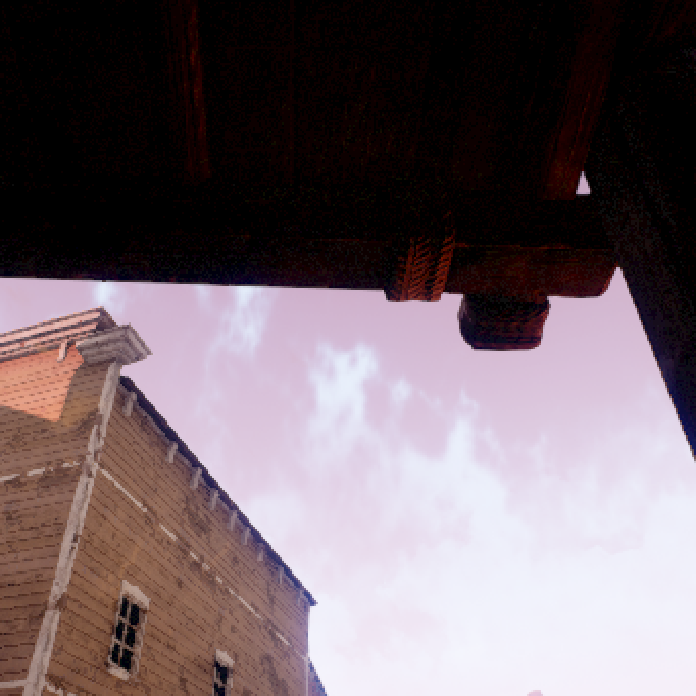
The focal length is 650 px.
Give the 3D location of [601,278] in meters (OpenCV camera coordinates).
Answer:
(0.62, -0.15, 1.68)

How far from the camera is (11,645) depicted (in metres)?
9.37

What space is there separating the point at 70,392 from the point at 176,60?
12.9 metres

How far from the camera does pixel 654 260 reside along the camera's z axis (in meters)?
1.32

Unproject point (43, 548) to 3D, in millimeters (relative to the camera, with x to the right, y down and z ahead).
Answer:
(-5211, 3443, 10573)

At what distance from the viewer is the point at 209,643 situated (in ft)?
46.0

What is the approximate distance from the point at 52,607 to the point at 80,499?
2012mm

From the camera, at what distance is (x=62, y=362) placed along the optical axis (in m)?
14.0

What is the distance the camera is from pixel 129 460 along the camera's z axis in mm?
12893

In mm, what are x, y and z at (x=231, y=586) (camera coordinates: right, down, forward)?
(-3021, 6186, 15886)

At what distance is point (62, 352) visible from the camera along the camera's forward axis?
14095 millimetres

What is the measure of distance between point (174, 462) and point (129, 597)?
3660 mm

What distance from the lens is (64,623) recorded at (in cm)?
976

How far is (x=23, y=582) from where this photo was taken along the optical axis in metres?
10.2

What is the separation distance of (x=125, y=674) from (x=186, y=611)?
2738 mm

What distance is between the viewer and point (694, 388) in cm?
113

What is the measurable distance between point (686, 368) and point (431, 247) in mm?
635
